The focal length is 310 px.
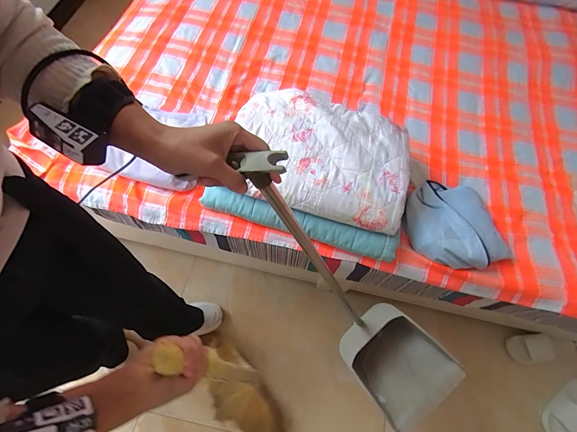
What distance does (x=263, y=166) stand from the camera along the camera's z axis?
1.033 ft

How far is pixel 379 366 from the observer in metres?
0.837

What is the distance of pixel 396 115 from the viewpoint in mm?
1018

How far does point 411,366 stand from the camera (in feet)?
2.676

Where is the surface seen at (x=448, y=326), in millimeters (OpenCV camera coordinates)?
(608, 421, 1163)

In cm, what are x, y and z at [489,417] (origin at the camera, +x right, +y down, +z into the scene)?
(68.4, 68.7, 104.2)

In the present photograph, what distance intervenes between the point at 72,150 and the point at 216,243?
64.7 centimetres

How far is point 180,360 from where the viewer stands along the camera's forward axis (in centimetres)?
34.9

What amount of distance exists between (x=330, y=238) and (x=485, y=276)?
1.282ft

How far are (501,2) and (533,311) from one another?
130.3cm

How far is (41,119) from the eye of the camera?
0.281 metres

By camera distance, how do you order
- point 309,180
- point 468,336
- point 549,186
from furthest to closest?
point 468,336 → point 549,186 → point 309,180

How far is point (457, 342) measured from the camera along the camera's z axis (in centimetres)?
114.3

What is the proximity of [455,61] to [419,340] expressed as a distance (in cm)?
97.6

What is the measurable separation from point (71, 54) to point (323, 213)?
551mm

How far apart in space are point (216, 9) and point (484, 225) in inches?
47.73

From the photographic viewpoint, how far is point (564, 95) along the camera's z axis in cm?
106.1

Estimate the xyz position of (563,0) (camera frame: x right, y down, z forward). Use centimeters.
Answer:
(109.9, -86.2, 122.3)

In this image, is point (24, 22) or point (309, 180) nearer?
point (24, 22)

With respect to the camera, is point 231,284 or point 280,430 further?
point 231,284

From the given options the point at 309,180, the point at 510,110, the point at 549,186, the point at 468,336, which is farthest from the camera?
the point at 468,336

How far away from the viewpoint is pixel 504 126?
39.32 inches

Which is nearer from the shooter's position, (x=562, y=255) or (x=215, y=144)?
(x=215, y=144)
